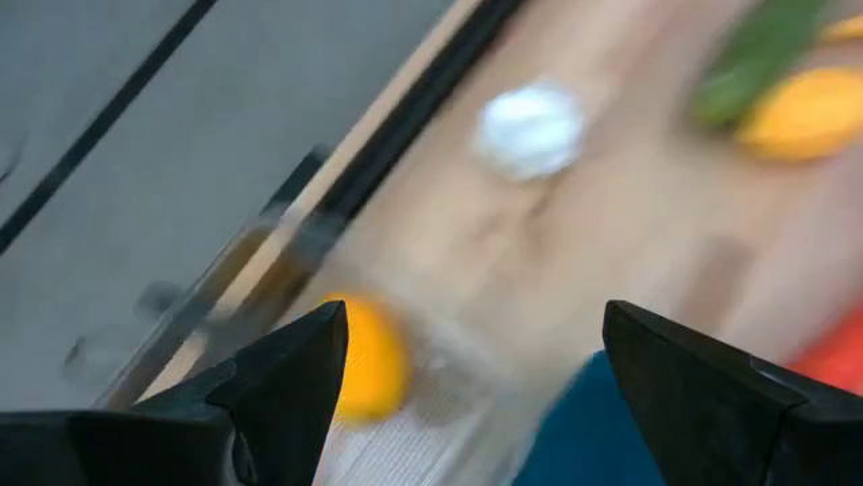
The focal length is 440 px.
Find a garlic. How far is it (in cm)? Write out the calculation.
Position in the image: (531, 128)
Endpoints: (519, 87), (542, 176)
Apparent size = √((542 - 519)² + (176 - 87)²) = 92 px
Actual size ≈ 5.6 cm
Distance from the camera = focal length · actual size / apparent size = 440 · 5.6 / 92 = 26.8 cm
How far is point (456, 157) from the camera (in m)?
0.307
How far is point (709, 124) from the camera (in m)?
0.261
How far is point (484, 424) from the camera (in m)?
0.260
